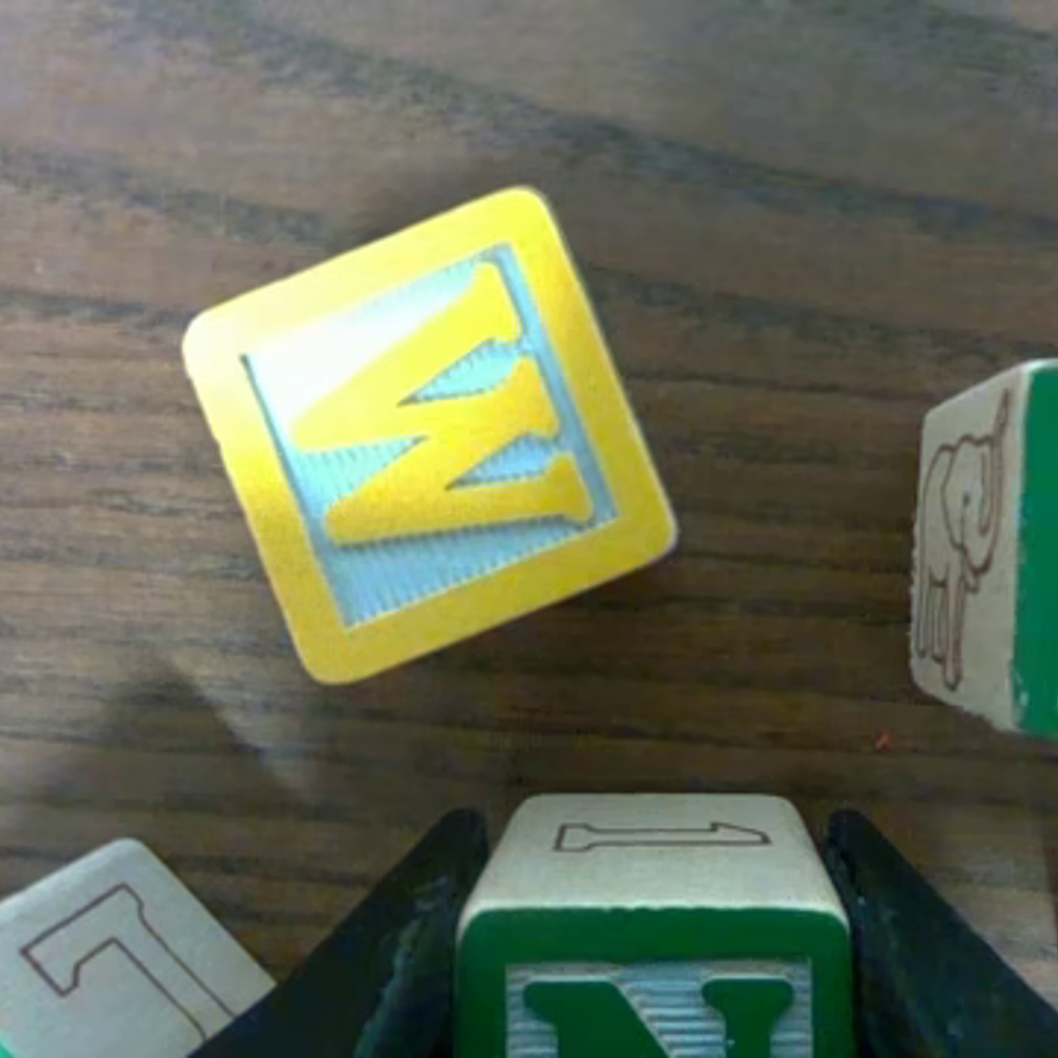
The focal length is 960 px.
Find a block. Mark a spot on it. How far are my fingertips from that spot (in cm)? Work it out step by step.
Where the fingertips would meet: pixel (632, 868), depth ≈ 9.5 cm
Block: pixel (404, 377), depth ≈ 7.2 cm
Ahead = object depth − fingertip depth = 7.2 − 9.5 = -2.3 cm
Right of the fingertips ≈ -1.7 cm
Down from the fingertips ≈ -4.5 cm
Total distance = √(ahead² + right² + down²) = √((-2.3)² + (-1.7)² + (-4.5)²) = 5.3 cm
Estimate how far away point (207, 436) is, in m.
0.103
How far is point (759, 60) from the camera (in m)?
0.102
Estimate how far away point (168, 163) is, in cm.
10.3
